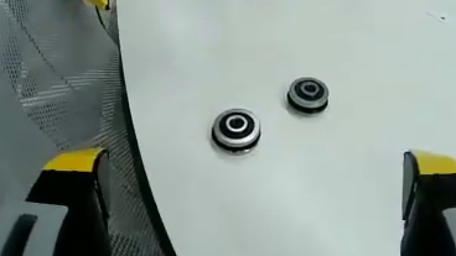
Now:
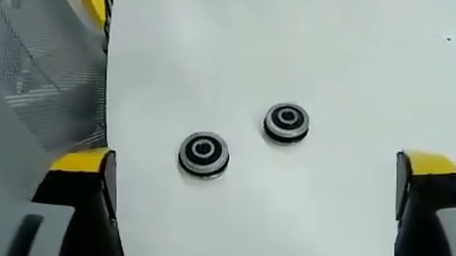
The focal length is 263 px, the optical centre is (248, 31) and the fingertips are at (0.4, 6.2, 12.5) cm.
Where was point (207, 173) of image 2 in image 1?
[241, 147]
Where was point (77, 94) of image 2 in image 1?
[91, 89]
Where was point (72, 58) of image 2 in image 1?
[83, 54]
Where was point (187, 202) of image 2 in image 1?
[223, 178]
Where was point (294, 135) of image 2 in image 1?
[316, 106]
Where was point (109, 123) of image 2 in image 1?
[130, 111]
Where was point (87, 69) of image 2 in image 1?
[97, 68]
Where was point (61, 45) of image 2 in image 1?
[72, 40]
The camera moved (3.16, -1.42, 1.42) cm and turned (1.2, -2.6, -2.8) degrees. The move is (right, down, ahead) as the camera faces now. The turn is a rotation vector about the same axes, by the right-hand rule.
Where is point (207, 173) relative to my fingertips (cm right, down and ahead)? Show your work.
Same point in image 1: (241, 147)
Lens distortion: too large to triangulate
Depth by eye ≈ 18.9 cm
Right of the camera ≈ -3.3 cm
Down from the camera ≈ 11.5 cm
From the fingertips = (right, down, depth) − fingertips = (-3.3, 11.5, 18.9) − (0.4, 6.2, 12.5) = (-3.7, 5.3, 6.4) cm
Would closing now pinch that exact spot? no
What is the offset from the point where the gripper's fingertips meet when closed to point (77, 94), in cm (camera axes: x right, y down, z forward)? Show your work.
Same point in image 1: (91, 89)
Lens distortion: too large to triangulate
Depth by eye ≈ 24.7 cm
Right of the camera ≈ -19.5 cm
Down from the camera ≈ 7.2 cm
From the fingertips = (right, down, depth) − fingertips = (-19.5, 7.2, 24.7) − (0.4, 6.2, 12.5) = (-19.9, 1.0, 12.2) cm
Would closing now pinch that exact spot? no
